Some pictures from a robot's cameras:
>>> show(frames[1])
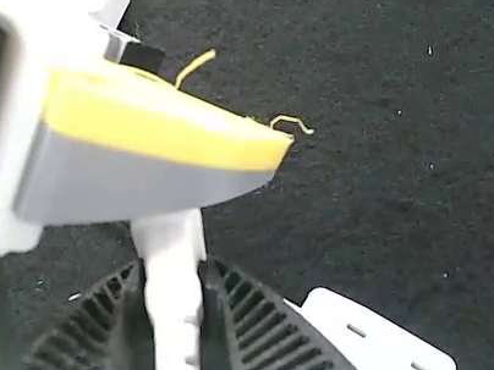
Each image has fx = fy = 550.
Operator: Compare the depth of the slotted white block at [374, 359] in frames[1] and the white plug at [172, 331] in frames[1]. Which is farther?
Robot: slotted white block
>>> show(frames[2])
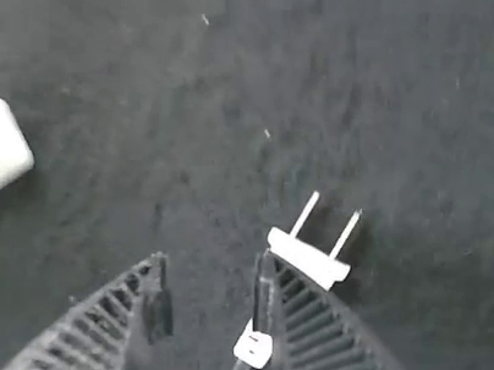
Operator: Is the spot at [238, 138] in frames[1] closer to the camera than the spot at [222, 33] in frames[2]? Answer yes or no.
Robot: yes
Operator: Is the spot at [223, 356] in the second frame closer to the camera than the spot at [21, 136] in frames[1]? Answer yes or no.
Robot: no
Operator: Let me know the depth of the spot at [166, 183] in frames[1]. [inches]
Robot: 4.0
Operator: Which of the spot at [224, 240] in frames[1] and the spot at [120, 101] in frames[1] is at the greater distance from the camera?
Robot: spot at [224, 240] in frames[1]
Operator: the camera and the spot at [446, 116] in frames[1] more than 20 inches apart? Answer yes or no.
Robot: no
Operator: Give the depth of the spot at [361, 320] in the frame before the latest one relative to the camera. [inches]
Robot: 7.0
